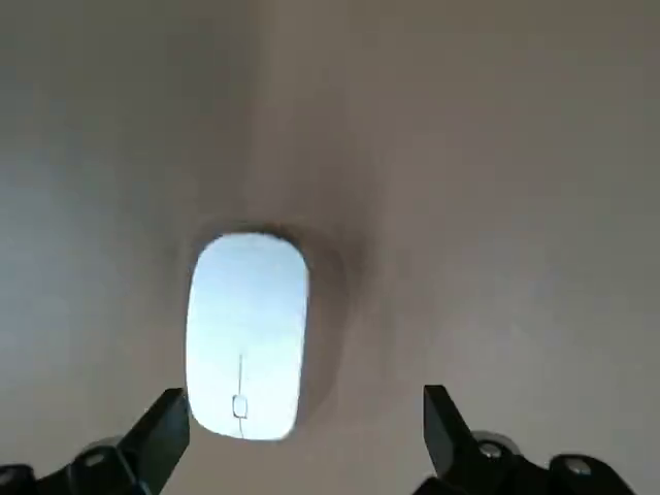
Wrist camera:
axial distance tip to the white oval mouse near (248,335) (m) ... 0.026
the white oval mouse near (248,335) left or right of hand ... left
